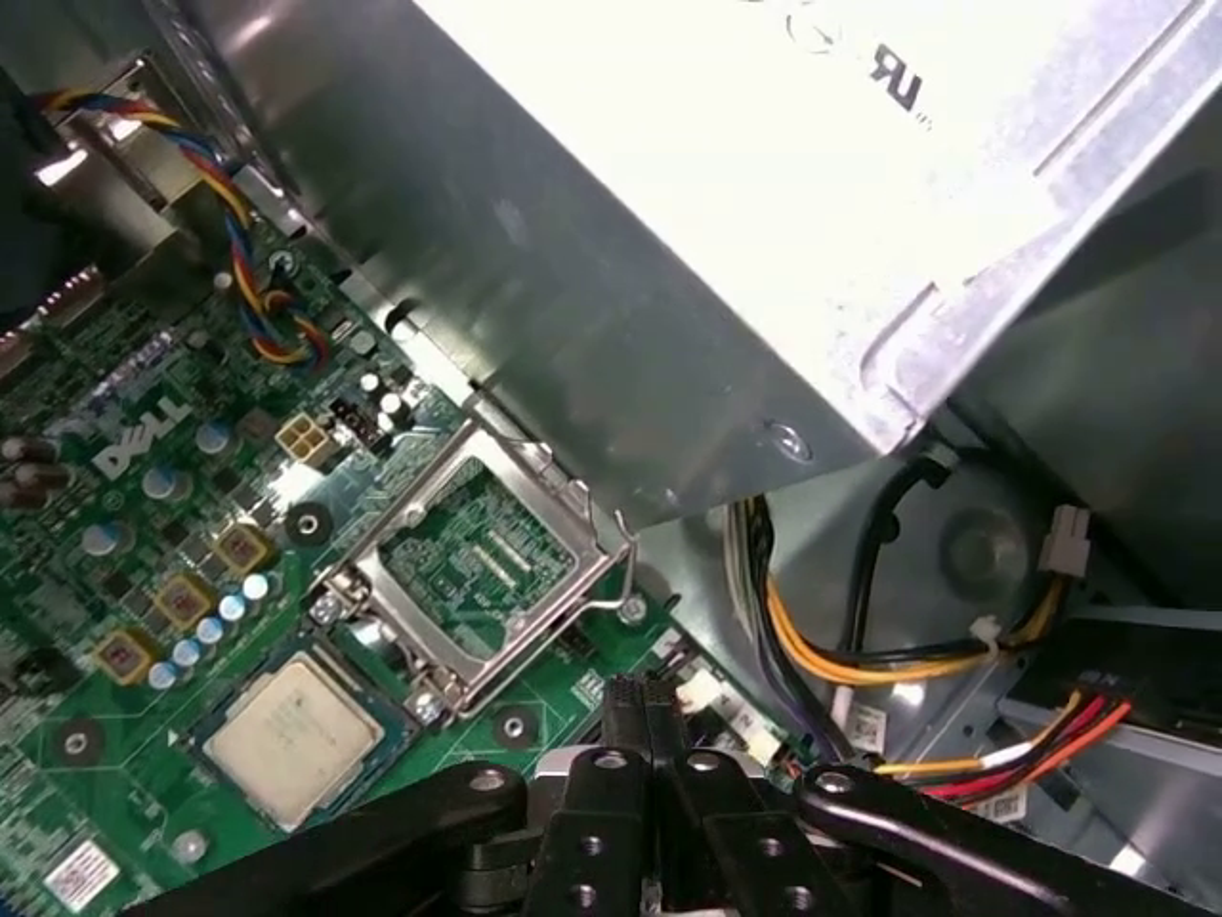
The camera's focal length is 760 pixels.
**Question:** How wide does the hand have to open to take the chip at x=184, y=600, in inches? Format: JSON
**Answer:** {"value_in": 0.5}

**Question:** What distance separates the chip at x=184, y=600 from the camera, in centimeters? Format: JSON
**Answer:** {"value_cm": 18.6}

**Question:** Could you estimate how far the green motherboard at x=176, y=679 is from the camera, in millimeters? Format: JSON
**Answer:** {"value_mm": 186}

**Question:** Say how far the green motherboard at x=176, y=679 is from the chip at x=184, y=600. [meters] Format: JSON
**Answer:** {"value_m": 0.020}

